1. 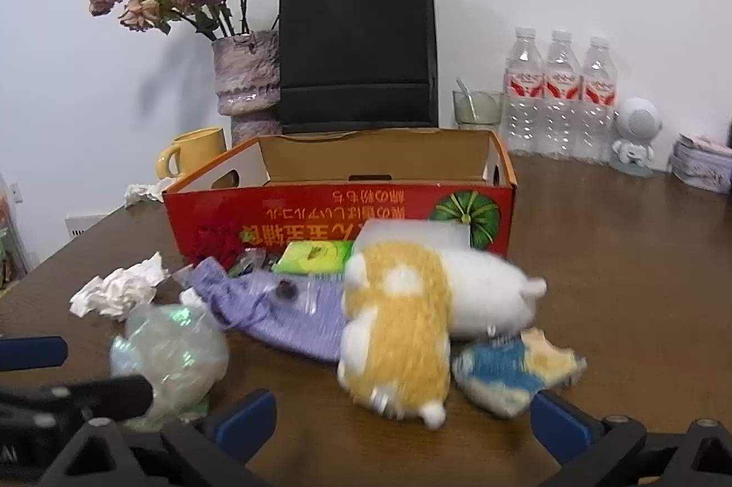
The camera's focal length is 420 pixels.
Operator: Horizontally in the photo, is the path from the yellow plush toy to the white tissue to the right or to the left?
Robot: left
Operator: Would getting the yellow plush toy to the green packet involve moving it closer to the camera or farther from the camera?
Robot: farther
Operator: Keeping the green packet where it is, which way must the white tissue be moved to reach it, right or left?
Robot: right
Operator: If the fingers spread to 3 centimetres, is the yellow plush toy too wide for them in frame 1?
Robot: yes
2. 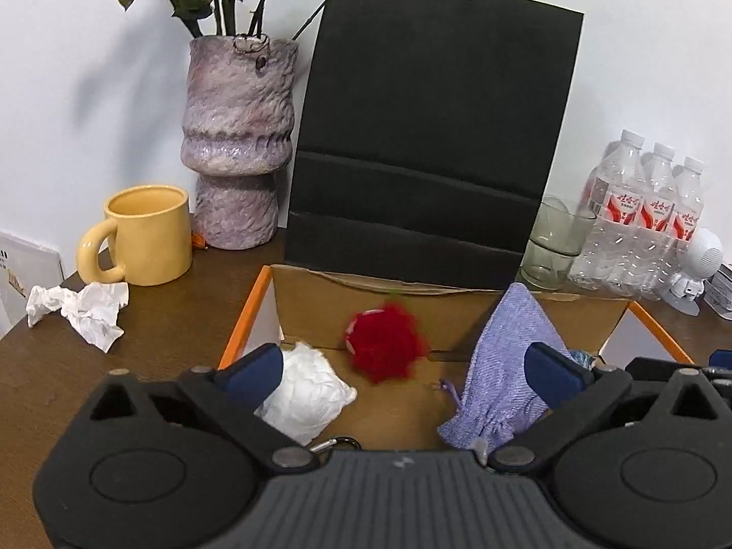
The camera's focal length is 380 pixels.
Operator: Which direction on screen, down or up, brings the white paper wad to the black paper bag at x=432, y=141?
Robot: up
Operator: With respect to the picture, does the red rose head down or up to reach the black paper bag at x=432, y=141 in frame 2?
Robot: up
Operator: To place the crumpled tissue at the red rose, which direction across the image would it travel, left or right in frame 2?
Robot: right
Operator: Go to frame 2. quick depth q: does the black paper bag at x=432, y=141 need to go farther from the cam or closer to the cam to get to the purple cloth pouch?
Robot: closer
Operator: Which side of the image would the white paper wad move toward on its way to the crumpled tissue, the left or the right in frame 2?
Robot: left
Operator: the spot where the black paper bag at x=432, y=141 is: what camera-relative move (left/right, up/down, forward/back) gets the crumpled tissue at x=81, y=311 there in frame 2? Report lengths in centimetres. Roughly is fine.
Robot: right by 31 centimetres, then up by 16 centimetres, then forward by 12 centimetres
